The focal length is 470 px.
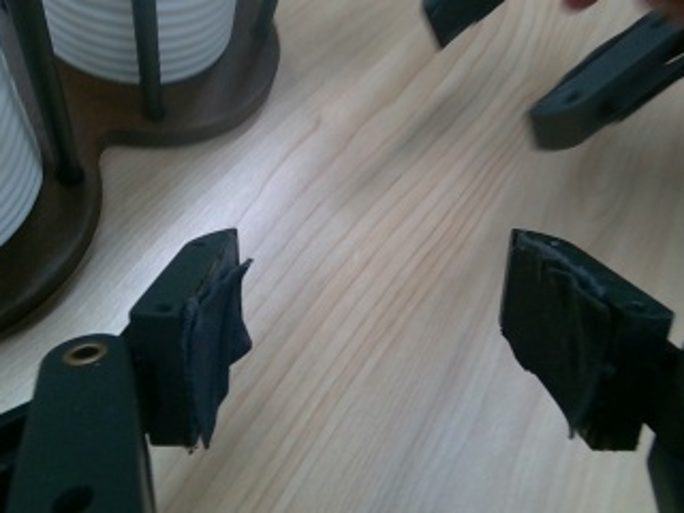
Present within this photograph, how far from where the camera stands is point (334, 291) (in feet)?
0.562

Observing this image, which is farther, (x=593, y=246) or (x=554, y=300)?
(x=593, y=246)

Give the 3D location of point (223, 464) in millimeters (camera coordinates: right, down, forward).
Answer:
(-35, 62, 135)

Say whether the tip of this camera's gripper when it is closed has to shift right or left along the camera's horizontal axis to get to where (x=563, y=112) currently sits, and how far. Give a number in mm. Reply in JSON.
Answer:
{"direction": "right", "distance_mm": 54}

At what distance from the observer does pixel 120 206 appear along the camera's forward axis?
15.8 centimetres

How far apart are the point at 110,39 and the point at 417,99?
140 millimetres

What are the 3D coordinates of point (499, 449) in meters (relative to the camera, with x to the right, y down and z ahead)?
(0.056, 0.069, 0.167)

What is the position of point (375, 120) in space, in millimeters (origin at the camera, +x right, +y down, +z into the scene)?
(15, -63, 215)

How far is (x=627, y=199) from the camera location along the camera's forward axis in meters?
0.252

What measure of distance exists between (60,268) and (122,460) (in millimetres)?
107

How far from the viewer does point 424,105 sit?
231 mm

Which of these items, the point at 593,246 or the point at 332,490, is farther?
the point at 593,246

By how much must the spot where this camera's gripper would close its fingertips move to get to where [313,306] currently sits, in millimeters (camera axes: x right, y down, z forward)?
(-17, 16, 54)

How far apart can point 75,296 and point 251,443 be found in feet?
0.233

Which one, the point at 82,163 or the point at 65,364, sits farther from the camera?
the point at 82,163

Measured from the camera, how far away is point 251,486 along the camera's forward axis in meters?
0.136

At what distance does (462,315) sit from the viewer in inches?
7.32

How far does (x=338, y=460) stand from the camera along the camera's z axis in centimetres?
14.7

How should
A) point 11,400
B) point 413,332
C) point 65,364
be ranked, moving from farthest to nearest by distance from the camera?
point 413,332, point 11,400, point 65,364

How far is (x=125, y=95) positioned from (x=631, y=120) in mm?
283

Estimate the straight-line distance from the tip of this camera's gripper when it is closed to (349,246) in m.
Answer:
0.070

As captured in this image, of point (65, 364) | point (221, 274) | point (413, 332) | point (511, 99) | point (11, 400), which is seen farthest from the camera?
point (511, 99)

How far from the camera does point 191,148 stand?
0.177 metres

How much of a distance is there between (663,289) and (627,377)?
0.647 ft

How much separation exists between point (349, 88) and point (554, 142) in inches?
4.30

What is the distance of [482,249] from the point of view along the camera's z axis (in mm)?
204

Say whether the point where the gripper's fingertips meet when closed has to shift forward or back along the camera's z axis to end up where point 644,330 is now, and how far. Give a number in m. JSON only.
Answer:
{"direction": "back", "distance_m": 0.044}
